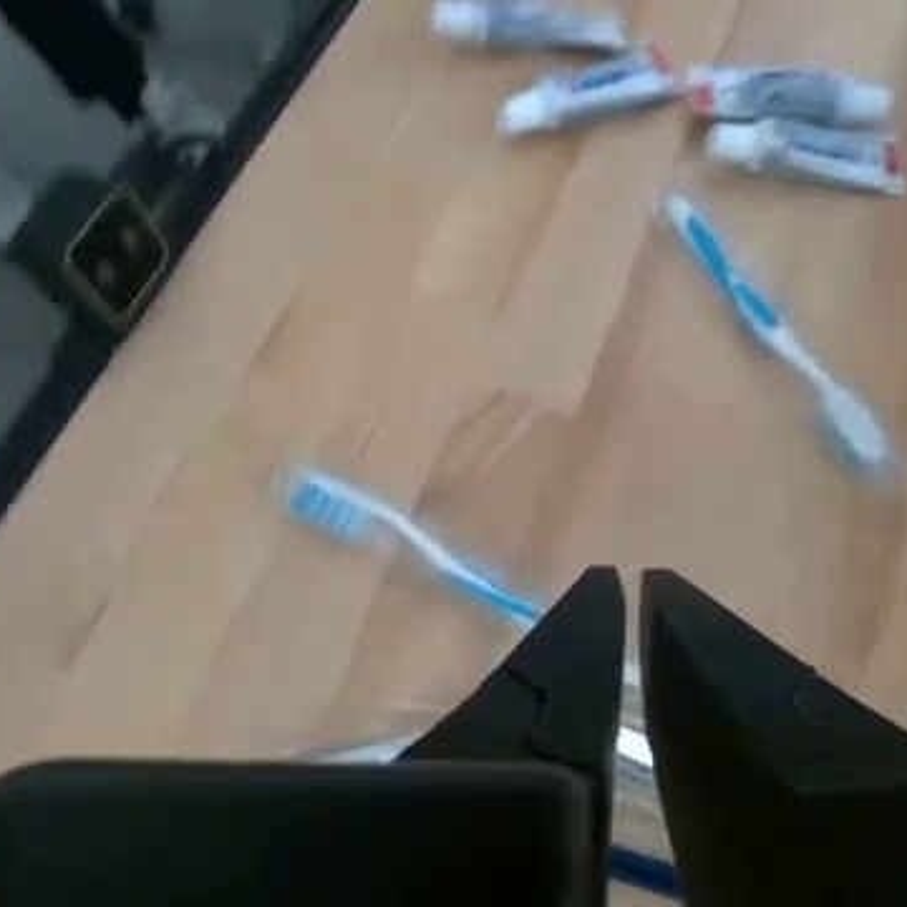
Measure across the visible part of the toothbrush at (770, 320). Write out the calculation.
True size ≈ 15.6 cm
Opposite edges: (676, 195), (886, 475)
Apparent size = √((886 - 676)² + (475 - 195)²) = 350 px
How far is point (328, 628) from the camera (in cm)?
29.2
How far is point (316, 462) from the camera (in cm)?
32.0
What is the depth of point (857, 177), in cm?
37.9
